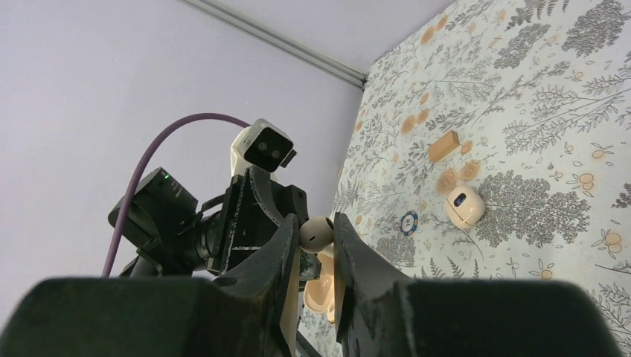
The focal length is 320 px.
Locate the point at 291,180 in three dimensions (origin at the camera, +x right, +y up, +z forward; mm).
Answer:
(-73, 5, 867)

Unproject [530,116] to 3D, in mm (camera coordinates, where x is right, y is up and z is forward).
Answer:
(245, 76, 369)

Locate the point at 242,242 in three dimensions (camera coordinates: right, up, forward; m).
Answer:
(-0.061, -0.049, 0.261)

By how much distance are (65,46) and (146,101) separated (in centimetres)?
19.5

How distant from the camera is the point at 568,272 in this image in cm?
28.1

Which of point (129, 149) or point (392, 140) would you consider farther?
point (129, 149)

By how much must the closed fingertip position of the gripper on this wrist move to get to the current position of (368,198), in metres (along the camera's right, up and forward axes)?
(0.102, -0.015, 0.500)

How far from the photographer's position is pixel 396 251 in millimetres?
512

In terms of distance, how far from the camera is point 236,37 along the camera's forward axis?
0.84m

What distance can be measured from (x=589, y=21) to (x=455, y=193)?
0.756 ft

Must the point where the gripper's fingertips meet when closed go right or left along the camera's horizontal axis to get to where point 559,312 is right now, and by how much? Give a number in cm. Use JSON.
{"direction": "right", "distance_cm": 2.4}

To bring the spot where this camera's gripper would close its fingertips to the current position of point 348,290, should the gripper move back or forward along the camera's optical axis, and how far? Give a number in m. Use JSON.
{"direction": "back", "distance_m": 0.085}

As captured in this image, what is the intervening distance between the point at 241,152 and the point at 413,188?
1.036ft

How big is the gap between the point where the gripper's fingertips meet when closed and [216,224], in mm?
181

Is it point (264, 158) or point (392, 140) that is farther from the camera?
point (392, 140)

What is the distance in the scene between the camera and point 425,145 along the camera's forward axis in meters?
0.54

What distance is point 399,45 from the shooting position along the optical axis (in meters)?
0.76

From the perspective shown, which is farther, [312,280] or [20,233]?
[20,233]

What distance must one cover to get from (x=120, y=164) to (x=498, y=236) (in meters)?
0.75

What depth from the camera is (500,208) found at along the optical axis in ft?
1.20

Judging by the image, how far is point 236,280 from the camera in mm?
75

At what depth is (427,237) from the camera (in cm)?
45.7

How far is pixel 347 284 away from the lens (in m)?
0.07

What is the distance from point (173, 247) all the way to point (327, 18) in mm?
647

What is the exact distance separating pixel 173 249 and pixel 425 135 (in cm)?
42.1

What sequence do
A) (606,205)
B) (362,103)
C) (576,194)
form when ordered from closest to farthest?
(606,205) → (576,194) → (362,103)

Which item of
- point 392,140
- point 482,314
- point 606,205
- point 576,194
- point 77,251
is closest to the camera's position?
point 482,314
